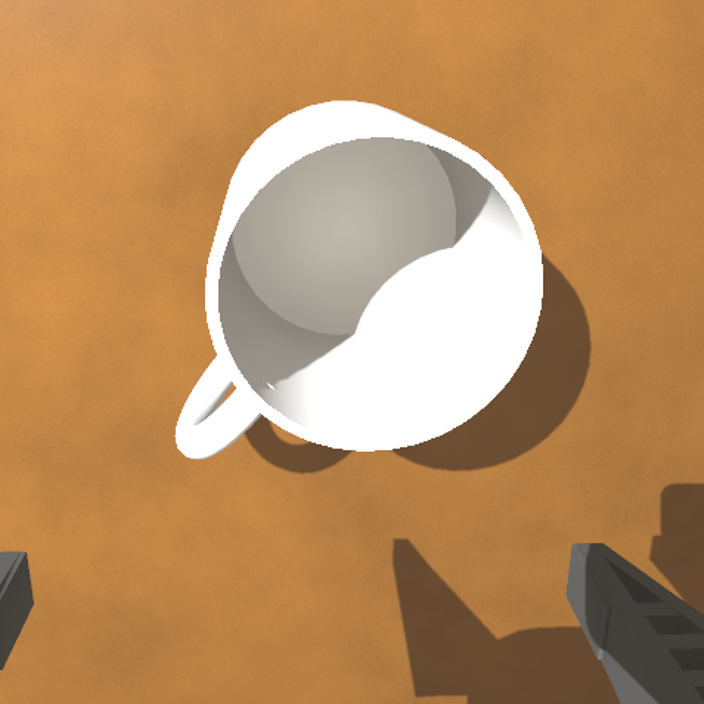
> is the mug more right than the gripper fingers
yes
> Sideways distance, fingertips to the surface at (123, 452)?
0.07 metres left
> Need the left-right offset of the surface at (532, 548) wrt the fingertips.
0.09 metres right
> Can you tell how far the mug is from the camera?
0.29 metres
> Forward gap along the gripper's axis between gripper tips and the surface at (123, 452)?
0.18 metres
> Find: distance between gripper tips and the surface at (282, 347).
0.14 metres
